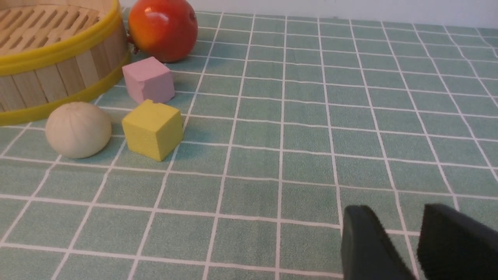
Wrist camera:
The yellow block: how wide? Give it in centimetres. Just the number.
5.3
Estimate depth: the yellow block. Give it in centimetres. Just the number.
28.7
